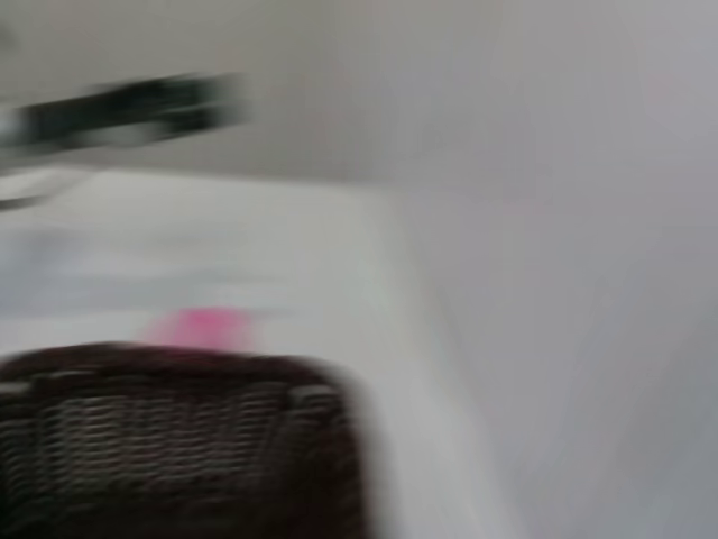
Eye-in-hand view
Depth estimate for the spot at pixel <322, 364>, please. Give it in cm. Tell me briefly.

Close to 59.7 centimetres.

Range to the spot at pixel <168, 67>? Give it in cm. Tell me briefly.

That's 90.1 centimetres.

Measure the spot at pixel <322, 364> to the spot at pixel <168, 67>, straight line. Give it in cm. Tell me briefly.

Looks like 51.3 centimetres.

